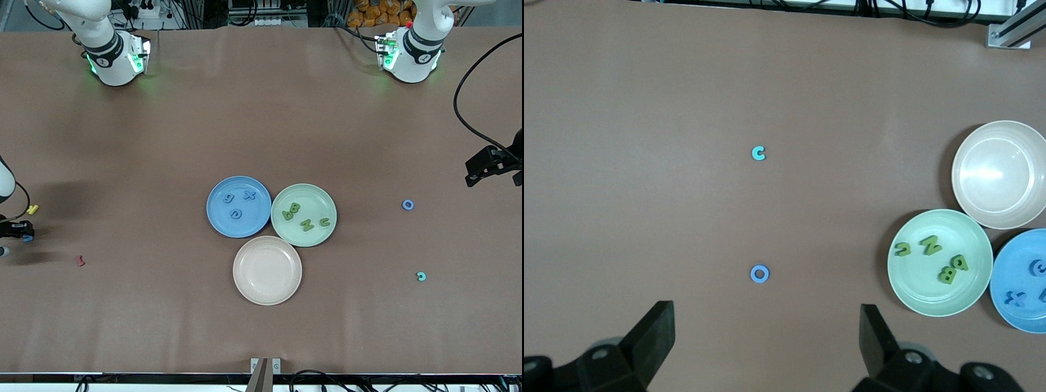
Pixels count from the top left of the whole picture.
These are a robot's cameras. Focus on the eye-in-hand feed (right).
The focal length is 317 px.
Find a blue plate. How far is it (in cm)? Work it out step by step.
Pixel: (1007, 297)
Endpoints: (1017, 235), (1017, 328)
Size in the image = 328 - 235 = 93 px
Actual size ≈ 17.3 cm
Depth = focal length × actual size / size in the image = 317 × 17.3 / 93 = 59.0 cm
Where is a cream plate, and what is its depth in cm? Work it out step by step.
Pixel: (1000, 174)
Endpoints: (998, 121), (998, 228)
Size in the image = 228 - 121 = 107 px
Actual size ≈ 19.8 cm
Depth = focal length × actual size / size in the image = 317 × 19.8 / 107 = 58.7 cm
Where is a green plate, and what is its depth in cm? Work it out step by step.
Pixel: (914, 282)
Endpoints: (901, 301), (978, 225)
Size in the image = √((978 - 901)² + (301 - 225)²) = 108 px
Actual size ≈ 19.6 cm
Depth = focal length × actual size / size in the image = 317 × 19.6 / 108 = 57.5 cm
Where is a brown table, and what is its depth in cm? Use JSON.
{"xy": [645, 97], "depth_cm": 55.9}
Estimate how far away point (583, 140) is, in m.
0.557
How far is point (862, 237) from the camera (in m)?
0.588
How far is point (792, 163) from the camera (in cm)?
57.6
